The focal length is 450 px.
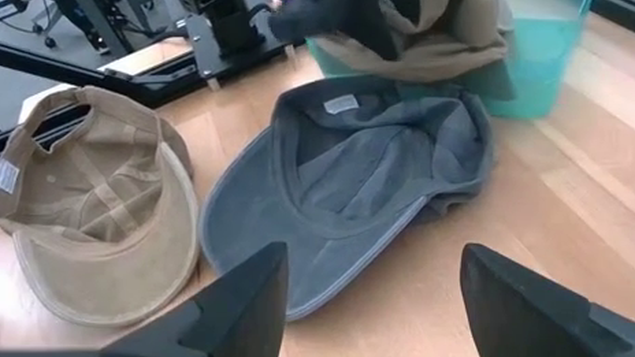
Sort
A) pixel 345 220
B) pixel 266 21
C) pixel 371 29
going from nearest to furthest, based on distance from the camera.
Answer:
pixel 371 29, pixel 345 220, pixel 266 21

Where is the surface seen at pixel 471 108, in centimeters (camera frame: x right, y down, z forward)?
(13.2, -6.0, 37.9)

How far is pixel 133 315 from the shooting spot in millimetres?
367

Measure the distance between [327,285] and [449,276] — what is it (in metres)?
0.090

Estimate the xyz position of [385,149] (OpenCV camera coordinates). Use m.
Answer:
(0.061, -0.026, 0.401)

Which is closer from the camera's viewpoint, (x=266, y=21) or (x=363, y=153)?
(x=363, y=153)

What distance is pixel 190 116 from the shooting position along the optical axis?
1.881ft

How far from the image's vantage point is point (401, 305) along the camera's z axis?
1.031 ft

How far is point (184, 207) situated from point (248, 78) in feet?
0.807

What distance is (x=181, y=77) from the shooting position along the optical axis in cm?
60.2

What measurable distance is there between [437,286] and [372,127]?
16.7cm

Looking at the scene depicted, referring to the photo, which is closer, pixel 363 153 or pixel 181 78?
pixel 363 153

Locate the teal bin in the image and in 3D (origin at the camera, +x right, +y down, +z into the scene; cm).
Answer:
(542, 33), at (19.5, -12.6, 38.1)

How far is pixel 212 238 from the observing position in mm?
367

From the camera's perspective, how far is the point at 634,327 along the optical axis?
64 mm

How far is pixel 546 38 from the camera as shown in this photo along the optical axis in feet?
1.232

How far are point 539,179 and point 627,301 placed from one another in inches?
4.51

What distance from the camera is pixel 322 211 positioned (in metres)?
0.380
